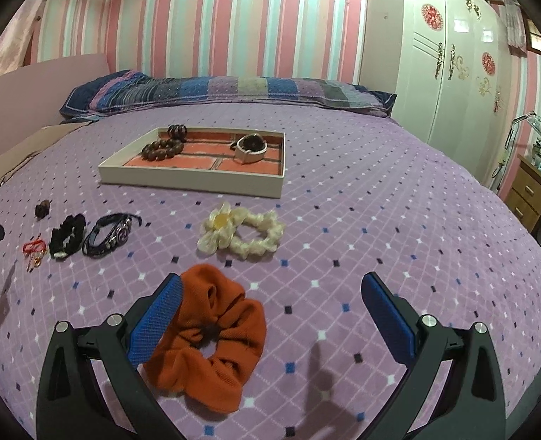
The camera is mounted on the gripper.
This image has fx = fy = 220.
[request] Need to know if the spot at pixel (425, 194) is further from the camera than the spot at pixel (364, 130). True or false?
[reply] False.
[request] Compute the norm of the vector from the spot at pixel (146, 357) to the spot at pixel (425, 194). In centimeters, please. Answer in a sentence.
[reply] The actual distance between the spot at pixel (146, 357) and the spot at pixel (425, 194) is close to 48.7 centimetres.
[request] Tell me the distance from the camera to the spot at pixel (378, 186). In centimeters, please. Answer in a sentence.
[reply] The z-distance from the camera to the spot at pixel (378, 186) is 36.8 centimetres.
